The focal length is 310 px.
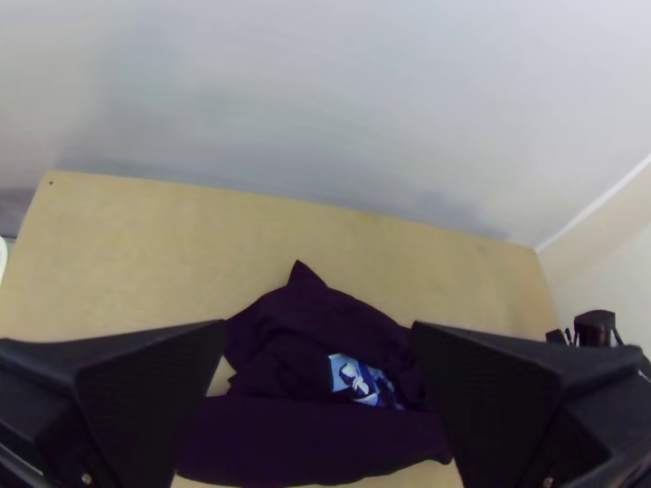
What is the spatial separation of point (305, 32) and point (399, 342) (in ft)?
1.45

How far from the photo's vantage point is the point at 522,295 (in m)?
0.67

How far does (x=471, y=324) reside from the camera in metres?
0.54

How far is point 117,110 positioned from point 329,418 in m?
0.54

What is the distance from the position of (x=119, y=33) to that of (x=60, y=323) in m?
0.39

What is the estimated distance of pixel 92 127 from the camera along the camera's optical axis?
392 mm

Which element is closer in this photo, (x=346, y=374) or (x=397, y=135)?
(x=346, y=374)

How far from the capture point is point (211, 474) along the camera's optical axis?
266 mm

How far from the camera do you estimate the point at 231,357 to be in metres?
0.35

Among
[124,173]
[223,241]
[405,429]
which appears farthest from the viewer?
[124,173]

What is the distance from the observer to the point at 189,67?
0.36 meters

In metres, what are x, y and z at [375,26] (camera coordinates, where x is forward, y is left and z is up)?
(0.350, -0.071, 0.299)

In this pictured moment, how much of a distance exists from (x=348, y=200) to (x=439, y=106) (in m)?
0.28

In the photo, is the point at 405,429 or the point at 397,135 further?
the point at 397,135

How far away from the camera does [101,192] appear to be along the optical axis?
1.287 ft

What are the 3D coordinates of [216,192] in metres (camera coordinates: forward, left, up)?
(0.477, 0.175, 0.083)

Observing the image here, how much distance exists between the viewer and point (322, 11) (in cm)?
32.4

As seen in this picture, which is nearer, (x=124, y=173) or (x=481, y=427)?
(x=481, y=427)

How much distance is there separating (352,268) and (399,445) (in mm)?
281

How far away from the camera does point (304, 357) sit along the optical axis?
12.81 inches

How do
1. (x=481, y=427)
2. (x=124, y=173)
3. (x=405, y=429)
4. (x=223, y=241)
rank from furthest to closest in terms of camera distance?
1. (x=124, y=173)
2. (x=223, y=241)
3. (x=405, y=429)
4. (x=481, y=427)

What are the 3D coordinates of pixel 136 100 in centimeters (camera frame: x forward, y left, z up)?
(38.3, 29.2, 22.5)

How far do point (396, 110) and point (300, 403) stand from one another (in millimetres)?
461
